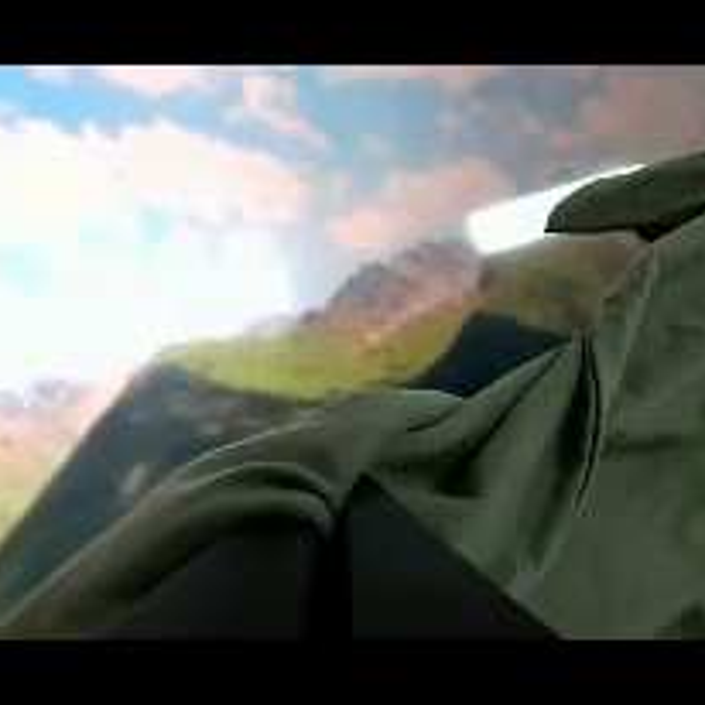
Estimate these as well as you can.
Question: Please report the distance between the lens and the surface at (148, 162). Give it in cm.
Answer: 47.8 cm

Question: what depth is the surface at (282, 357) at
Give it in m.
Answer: 0.496 m

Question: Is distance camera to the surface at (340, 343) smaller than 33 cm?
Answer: no

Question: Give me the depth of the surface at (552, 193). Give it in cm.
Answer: 66.5 cm

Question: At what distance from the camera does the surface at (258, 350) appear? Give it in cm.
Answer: 48.8 cm

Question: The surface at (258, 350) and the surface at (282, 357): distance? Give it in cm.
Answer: 1.6 cm

